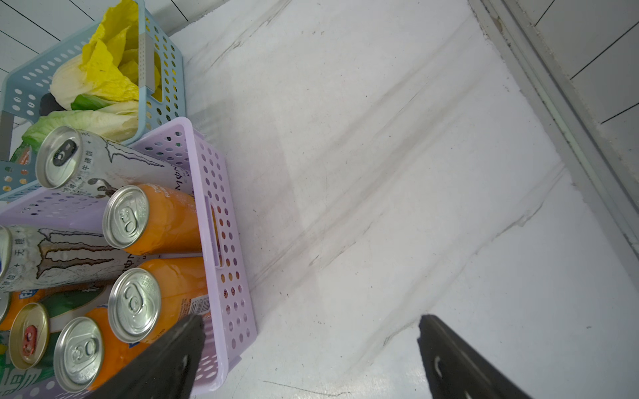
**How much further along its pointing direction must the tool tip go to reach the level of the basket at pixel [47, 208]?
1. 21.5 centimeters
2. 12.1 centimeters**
2

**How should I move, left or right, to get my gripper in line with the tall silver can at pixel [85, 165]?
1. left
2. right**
1

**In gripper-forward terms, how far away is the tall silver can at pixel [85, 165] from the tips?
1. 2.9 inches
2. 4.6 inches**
2

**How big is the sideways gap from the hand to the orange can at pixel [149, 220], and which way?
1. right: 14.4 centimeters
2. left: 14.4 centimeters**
2

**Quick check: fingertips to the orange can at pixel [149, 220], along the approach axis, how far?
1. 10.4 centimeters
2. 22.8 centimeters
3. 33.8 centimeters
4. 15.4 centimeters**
1

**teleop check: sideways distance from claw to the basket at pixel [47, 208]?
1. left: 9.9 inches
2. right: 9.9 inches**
1

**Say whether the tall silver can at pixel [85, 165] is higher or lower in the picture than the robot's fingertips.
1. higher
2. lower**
1

